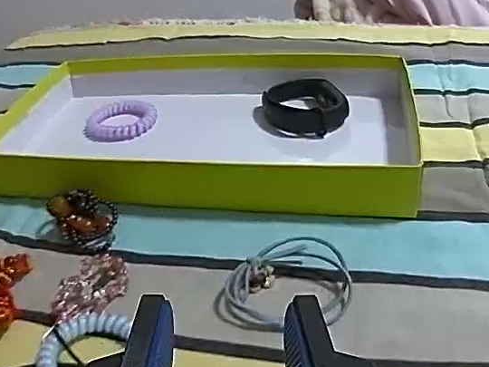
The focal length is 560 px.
Suppose the jewelry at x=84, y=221 stays put and the black wristband is blown toward it. Would the black wristband drift to the right in the photo?
Answer:
No
If the image were flipped only top to bottom, which side of the jewelry would the black wristband be on, right or left?
Answer:
Right
